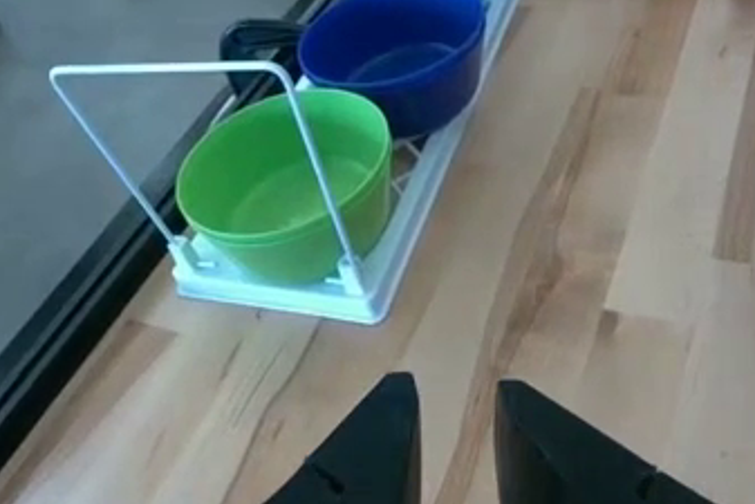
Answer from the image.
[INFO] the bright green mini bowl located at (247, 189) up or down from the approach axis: down
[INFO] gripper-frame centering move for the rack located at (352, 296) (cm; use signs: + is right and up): (-3.4, -8.3)
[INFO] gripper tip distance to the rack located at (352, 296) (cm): 27.6
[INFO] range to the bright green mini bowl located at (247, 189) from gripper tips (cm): 36.8
